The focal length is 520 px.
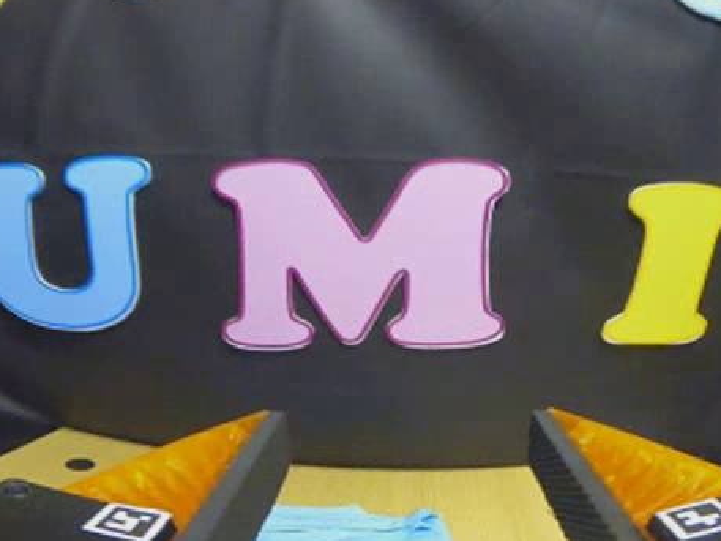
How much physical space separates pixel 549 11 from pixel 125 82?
1.908 feet

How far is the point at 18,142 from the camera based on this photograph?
60.3 centimetres

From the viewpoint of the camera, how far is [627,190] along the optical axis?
1.911ft

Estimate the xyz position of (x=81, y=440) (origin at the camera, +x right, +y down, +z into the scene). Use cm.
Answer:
(-47.9, 34.0, 72.5)

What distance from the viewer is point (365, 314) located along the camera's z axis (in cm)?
64.3

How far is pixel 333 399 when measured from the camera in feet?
2.252

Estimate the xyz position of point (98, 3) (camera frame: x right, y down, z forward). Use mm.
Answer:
(-402, -428, 574)

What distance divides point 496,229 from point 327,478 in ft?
1.569

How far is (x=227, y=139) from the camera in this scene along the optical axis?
0.602 m

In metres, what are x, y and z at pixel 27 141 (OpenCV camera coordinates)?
(-0.498, -0.198, 0.605)

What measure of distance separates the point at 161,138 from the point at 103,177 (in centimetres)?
10.6

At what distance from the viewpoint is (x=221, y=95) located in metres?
0.591

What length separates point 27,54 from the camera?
1.911 ft

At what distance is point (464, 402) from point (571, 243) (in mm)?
288

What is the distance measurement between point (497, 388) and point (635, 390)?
21.5 centimetres

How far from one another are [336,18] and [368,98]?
13.0cm

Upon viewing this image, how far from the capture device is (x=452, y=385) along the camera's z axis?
0.667 m

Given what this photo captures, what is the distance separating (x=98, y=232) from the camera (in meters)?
0.633
